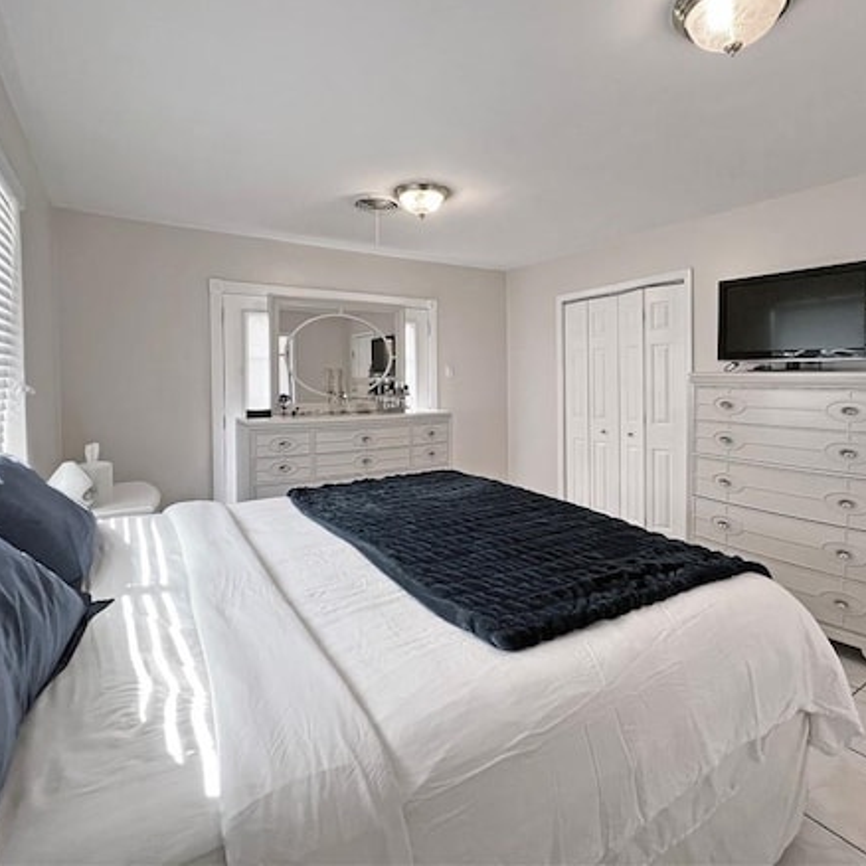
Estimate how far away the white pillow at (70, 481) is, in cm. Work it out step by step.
Endpoints: (51, 474), (93, 501)
Actual size ≈ 22.6 cm
Apparent size = √((93 − 51)² + (501 − 474)²) = 50 px
Focal length ≈ 540 px
Depth = focal length × actual size / apparent size = 540 × 22.6 / 50 = 244.1 cm
